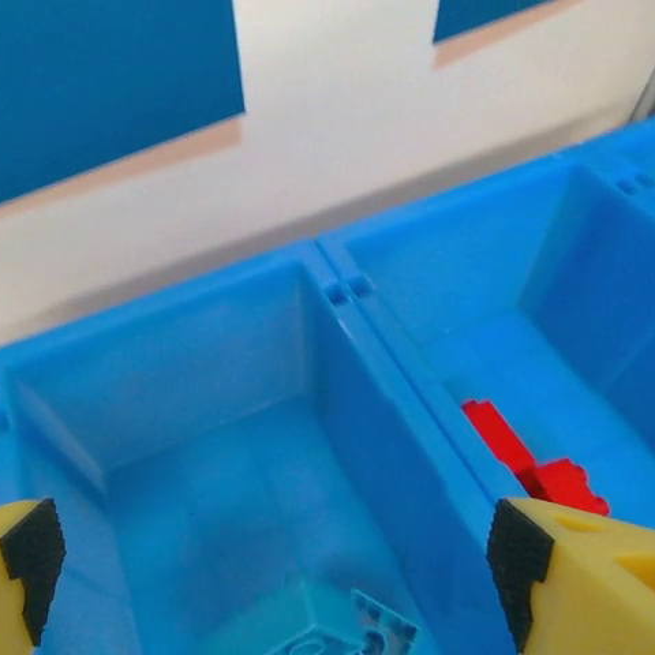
Q1. So is the blue tray located at 231,444 left of the fingers, or right of them?
A1. Left

